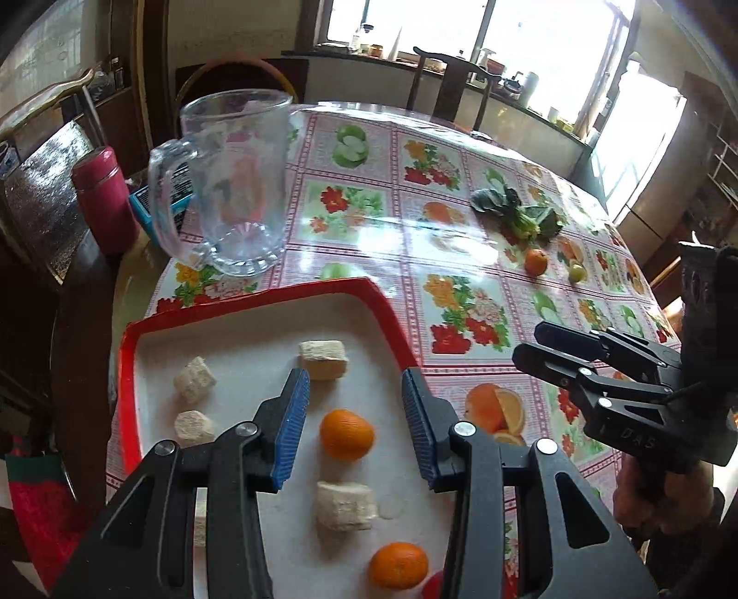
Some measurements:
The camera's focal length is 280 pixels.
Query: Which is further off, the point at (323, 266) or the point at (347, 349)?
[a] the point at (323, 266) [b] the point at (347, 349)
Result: a
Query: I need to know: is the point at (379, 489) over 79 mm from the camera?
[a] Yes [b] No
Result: a
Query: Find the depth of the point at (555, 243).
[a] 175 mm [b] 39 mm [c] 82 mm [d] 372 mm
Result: d
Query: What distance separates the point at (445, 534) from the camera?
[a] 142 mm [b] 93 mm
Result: a
